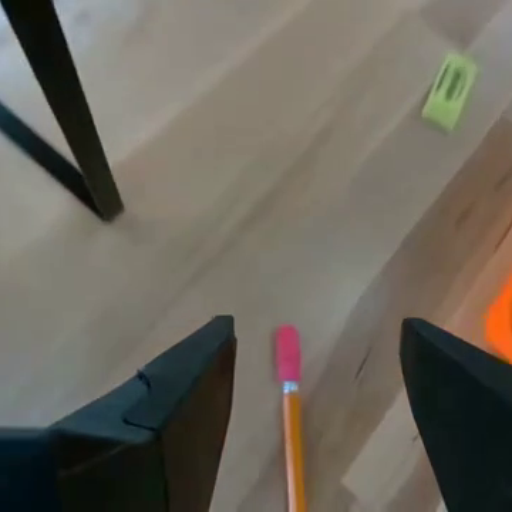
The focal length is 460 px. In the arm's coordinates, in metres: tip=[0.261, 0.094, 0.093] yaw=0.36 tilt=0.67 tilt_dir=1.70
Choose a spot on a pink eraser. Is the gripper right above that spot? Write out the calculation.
Pink eraser: at (288, 353)
Where the gripper would land: (266, 371)
Gap right in the picture ≈ 0.010 m
Gap up in the picture ≈ 0.008 m
Picture right, in the arm's axes = (cos(yaw), sin(yaw)) = (cos(0.36), sin(0.36)) = (0.936, 0.352)
Picture up, in the arm's axes = (-sin(yaw), cos(yaw)) = (-0.352, 0.936)
Move = gap right · picture right + gap up · picture up = 0.010 · (0.936, 0.352) + 0.008 · (-0.352, 0.936) = (0.007, 0.011) m
Target = tip + move = (0.261, 0.094) + (0.007, 0.011) = (0.268, 0.105) m
Length of the move = √(0.007² + 0.011²) = 0.013 m
Lined up (within 0.02 m)? 0.013 < 0.02, so yes
